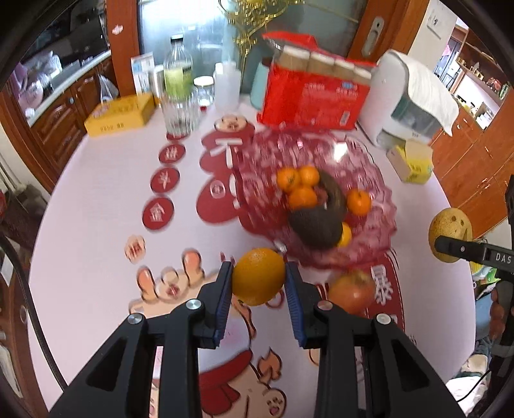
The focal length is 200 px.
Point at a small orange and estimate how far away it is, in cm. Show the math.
Location: (304, 196)
Edges: (287, 199), (316, 194)
Apparent size = √((316 − 287)² + (199 − 194)²) = 29 px
Actual size ≈ 4.6 cm
Distance = focal length × actual size / apparent size = 200 × 4.6 / 29 = 31.7 cm
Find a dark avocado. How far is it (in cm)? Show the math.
Location: (318, 227)
Edges: (312, 207), (319, 249)
Apparent size = √((319 − 312)² + (249 − 207)²) = 43 px
Actual size ≈ 5.5 cm
Distance = focal length × actual size / apparent size = 200 × 5.5 / 43 = 25.6 cm
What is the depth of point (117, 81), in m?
0.368
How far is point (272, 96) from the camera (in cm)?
36.0
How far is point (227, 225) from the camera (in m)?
0.298
